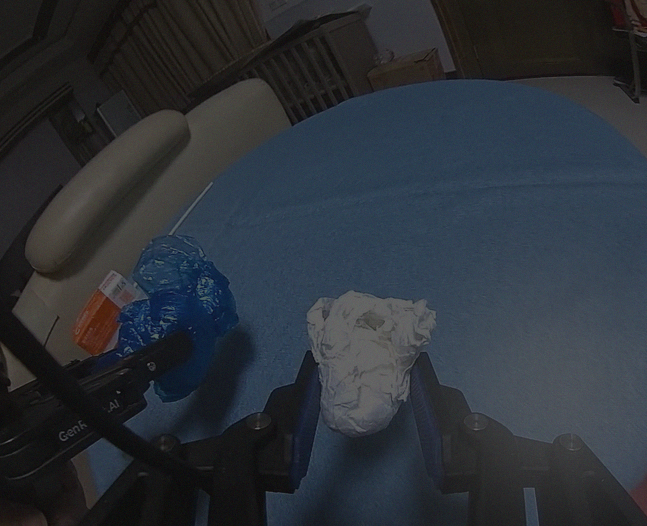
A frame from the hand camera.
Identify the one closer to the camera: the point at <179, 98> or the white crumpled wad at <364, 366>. white crumpled wad at <364, 366>
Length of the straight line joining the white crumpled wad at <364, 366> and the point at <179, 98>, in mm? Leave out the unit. 3925
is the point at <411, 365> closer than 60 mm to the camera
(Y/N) N
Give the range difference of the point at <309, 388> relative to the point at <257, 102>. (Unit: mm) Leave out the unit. -823
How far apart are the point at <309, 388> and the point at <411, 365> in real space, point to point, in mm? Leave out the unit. 35
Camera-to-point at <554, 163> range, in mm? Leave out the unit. 244
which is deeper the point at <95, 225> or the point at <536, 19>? point at <536, 19>
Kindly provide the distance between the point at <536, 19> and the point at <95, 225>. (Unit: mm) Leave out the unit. 2683
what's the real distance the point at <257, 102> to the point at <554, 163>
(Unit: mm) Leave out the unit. 893
